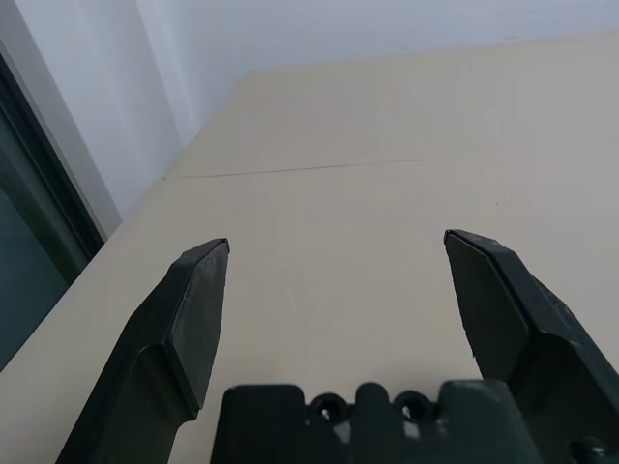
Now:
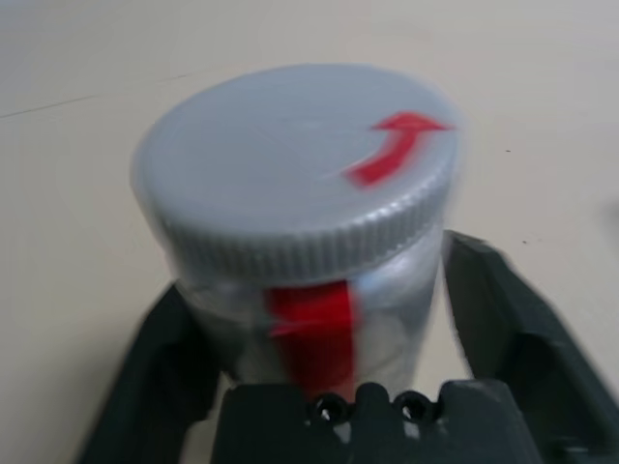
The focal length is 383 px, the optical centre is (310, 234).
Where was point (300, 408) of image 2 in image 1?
on the gripper
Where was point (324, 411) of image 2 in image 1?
on the gripper
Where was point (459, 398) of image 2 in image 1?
on the gripper
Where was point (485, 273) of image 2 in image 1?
on the gripper
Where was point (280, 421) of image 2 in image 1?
on the gripper
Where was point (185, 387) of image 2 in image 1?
on the gripper
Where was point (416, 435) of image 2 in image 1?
on the gripper
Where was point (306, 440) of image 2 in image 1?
on the gripper
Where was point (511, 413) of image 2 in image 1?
on the gripper
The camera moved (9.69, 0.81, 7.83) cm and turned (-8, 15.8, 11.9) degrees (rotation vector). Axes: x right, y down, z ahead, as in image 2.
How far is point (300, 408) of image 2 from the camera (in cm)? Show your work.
Match in image 1: it moves with the camera, so can't triangulate
Depth ≈ 6.4 cm
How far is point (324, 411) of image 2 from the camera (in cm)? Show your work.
Match in image 1: it moves with the camera, so can't triangulate
Depth ≈ 6.5 cm
